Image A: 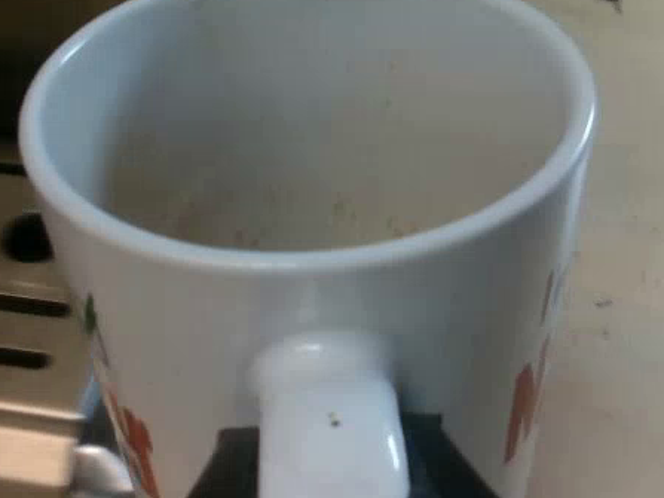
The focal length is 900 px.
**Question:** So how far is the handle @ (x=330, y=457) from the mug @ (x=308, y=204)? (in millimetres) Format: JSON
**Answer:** {"estimate_mm": 96}

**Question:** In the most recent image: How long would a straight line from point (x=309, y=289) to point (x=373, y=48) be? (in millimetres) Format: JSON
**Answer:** {"estimate_mm": 73}

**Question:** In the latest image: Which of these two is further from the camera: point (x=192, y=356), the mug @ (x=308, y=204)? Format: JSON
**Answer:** {"estimate": "mug @ (x=308, y=204)"}

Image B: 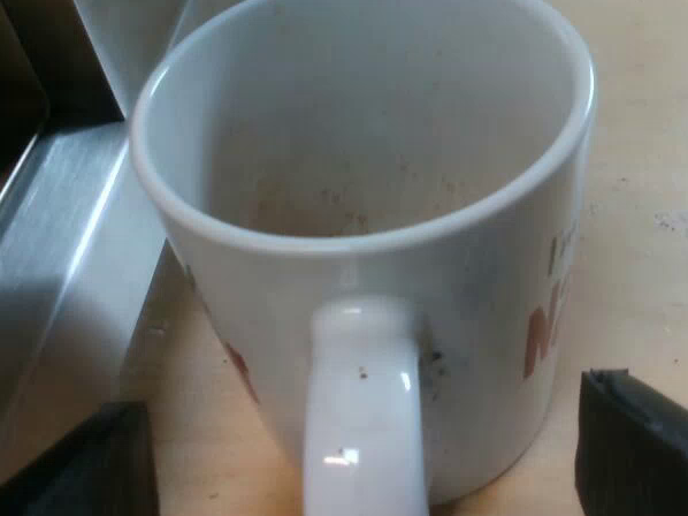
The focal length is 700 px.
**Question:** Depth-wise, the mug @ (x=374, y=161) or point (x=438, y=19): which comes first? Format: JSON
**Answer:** {"estimate": "point (x=438, y=19)"}

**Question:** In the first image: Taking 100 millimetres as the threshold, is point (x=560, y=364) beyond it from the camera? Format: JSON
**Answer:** {"estimate": true}

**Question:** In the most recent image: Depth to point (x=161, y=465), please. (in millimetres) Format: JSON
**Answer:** {"estimate_mm": 188}

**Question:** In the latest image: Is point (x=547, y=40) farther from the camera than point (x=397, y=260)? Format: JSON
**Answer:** {"estimate": true}

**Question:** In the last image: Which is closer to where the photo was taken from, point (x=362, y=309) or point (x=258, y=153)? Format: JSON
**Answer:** {"estimate": "point (x=362, y=309)"}

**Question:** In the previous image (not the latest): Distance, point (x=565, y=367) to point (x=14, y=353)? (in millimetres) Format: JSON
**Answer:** {"estimate_mm": 169}

